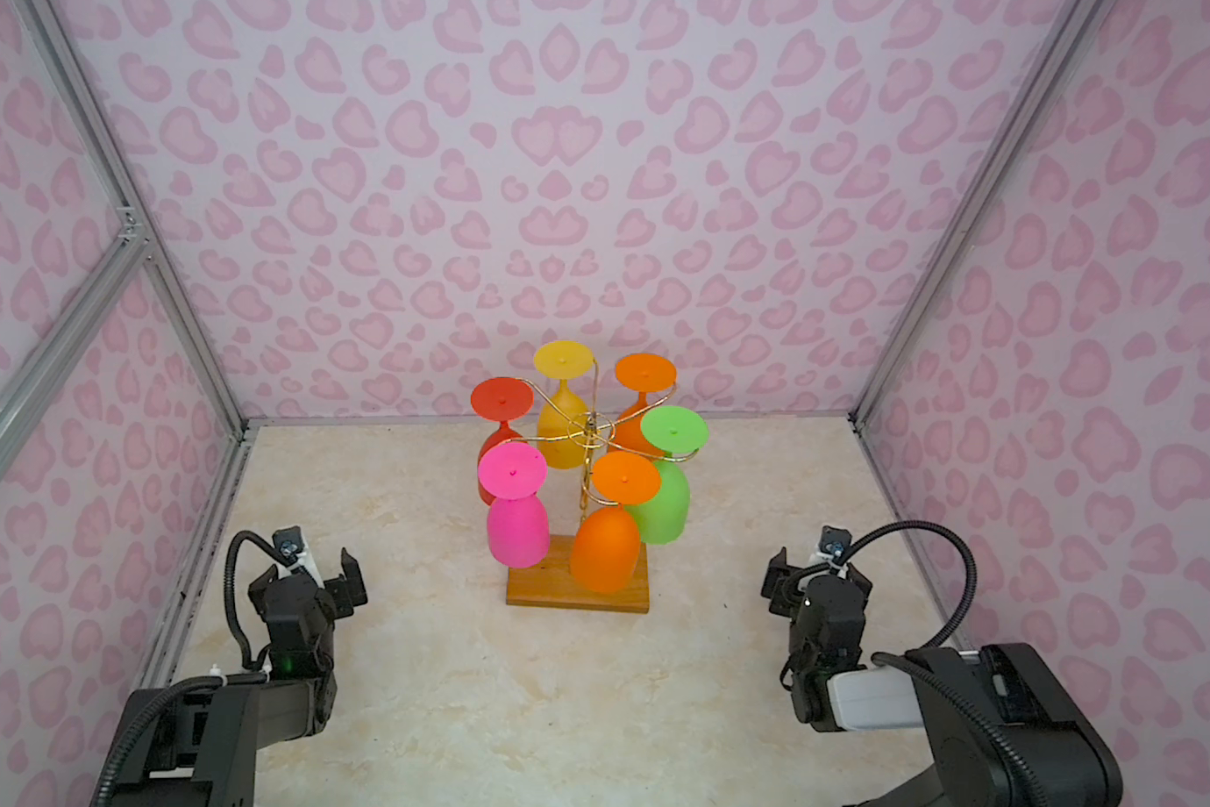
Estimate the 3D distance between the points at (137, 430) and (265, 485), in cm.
22.7
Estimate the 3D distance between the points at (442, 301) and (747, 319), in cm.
51.3
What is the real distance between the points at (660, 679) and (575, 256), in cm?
64.1
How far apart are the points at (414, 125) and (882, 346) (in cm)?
86.4
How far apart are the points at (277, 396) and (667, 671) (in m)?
0.834
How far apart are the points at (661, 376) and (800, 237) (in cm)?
39.9
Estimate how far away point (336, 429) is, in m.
1.221
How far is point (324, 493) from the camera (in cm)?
112.4
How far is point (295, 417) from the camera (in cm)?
125.6
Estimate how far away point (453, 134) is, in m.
0.887
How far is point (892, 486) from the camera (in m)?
1.181
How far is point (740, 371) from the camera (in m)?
1.189
